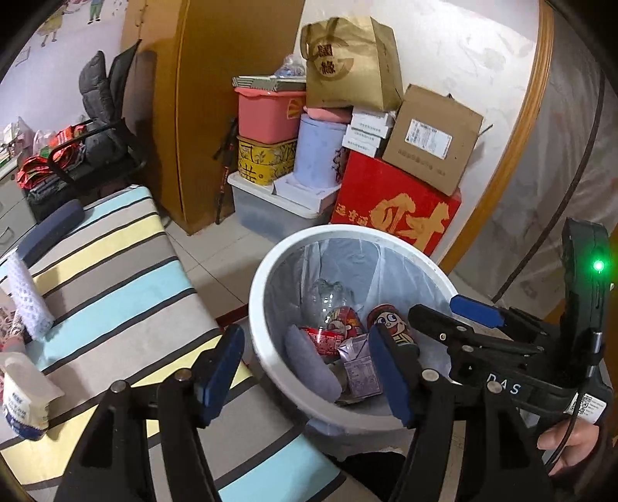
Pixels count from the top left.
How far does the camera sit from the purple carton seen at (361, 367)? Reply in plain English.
24.4 centimetres, roughly.
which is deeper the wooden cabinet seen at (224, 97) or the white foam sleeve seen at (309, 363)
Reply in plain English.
The wooden cabinet is deeper.
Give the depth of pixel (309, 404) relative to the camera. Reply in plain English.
Depth: 14.7 centimetres.
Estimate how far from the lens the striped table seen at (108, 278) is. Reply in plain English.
That's 19.0 centimetres.
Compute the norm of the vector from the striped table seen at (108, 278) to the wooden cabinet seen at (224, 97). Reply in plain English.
Around 77.7 centimetres, point to point.
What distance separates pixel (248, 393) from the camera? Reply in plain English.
I'd say 15.4 centimetres.
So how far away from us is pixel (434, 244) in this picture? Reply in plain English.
Around 70.9 centimetres.
